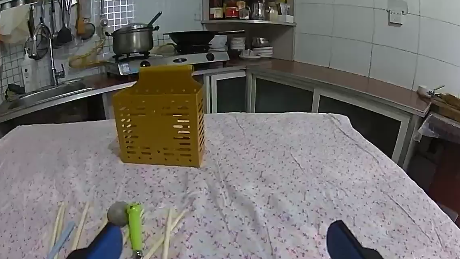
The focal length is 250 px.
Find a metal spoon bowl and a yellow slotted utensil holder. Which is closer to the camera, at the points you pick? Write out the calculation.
Metal spoon bowl: at (117, 212), depth ≈ 30.2 cm
Yellow slotted utensil holder: at (160, 131), depth ≈ 41.4 cm
Depths: 30.2 < 41.4
Closer: metal spoon bowl
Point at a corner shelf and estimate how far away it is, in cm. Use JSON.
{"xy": [248, 2], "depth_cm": 178.7}
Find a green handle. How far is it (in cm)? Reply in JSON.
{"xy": [135, 229], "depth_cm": 27.6}
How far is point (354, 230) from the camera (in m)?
0.29
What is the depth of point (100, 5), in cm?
128.5
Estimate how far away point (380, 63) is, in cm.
131.8
